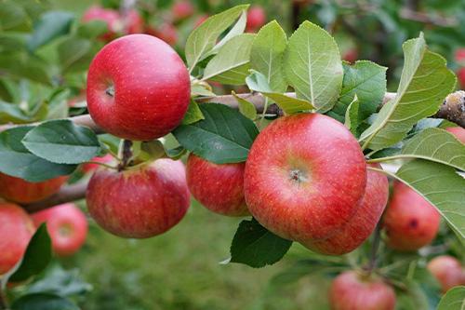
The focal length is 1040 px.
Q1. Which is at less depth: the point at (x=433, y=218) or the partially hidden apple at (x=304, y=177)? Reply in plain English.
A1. Between the point at (x=433, y=218) and the partially hidden apple at (x=304, y=177), the lens is nearest to the partially hidden apple at (x=304, y=177).

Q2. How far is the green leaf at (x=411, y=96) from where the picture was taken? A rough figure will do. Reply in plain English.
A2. By my estimate, the green leaf at (x=411, y=96) is 0.64 m from the camera.

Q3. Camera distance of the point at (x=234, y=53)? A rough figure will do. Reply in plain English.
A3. The z-distance from the camera to the point at (x=234, y=53) is 0.69 m.

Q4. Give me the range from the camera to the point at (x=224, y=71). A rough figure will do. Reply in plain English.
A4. The point at (x=224, y=71) has a depth from the camera of 0.70 m.

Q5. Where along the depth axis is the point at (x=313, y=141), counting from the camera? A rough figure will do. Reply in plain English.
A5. From the lens, the point at (x=313, y=141) is about 0.62 m away.

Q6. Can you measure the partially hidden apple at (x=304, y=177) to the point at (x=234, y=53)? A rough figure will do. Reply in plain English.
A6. A string stretched from the partially hidden apple at (x=304, y=177) to the point at (x=234, y=53) would measure 0.11 m.

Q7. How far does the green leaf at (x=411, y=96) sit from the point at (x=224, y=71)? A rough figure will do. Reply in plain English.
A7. The straight-line distance between the point at (x=224, y=71) and the green leaf at (x=411, y=96) is 0.13 m.

